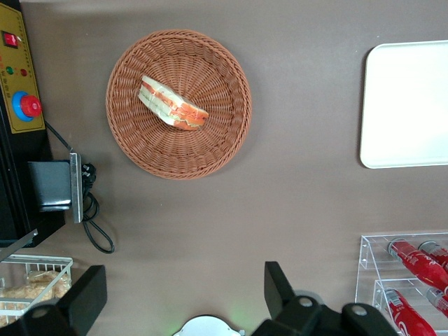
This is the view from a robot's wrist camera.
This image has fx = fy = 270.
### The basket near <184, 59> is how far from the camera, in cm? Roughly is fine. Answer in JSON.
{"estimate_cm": 56}

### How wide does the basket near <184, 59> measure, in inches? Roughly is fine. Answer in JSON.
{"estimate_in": 11}

